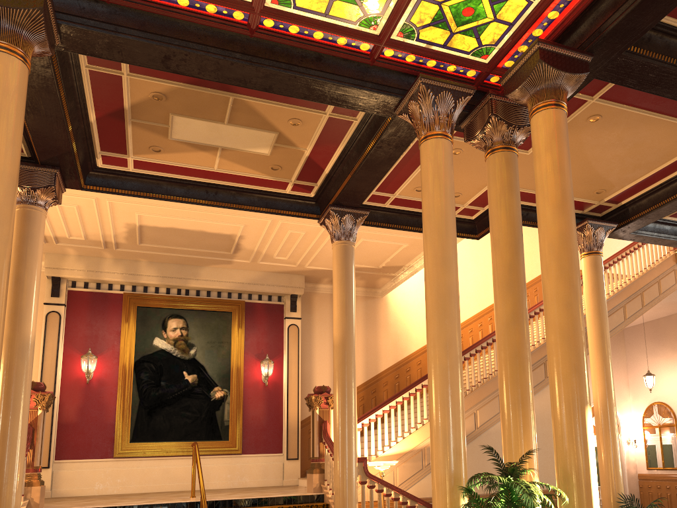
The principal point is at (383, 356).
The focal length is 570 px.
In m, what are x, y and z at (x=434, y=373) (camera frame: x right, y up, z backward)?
(0.50, -0.17, -5.62)

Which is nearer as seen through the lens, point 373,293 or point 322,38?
point 322,38

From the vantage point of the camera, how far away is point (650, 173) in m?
8.77

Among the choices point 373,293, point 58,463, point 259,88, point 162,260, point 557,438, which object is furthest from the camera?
point 373,293

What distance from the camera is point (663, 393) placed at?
16195 millimetres

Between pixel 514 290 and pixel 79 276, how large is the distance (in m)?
9.43

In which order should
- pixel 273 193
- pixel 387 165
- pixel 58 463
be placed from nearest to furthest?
pixel 387 165
pixel 273 193
pixel 58 463

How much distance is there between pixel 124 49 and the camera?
5364mm

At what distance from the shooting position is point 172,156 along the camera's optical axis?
7.83 meters

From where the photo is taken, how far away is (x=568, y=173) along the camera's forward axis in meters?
5.47

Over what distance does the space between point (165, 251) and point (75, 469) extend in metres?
4.65

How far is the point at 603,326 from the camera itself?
31.4 ft

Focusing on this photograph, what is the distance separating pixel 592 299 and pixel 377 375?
6097mm

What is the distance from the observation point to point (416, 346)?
14888 millimetres

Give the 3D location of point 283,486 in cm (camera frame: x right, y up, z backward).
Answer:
(-210, -279, -1233)

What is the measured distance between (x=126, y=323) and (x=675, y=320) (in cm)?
1403

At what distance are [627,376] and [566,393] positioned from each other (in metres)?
13.6

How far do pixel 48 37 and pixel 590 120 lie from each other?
19.8 ft

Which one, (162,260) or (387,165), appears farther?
(162,260)

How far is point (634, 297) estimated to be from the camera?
508 inches

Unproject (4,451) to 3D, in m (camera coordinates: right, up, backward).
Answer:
(-4.47, -1.12, -6.79)

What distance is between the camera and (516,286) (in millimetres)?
6046

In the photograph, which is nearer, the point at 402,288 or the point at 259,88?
the point at 259,88
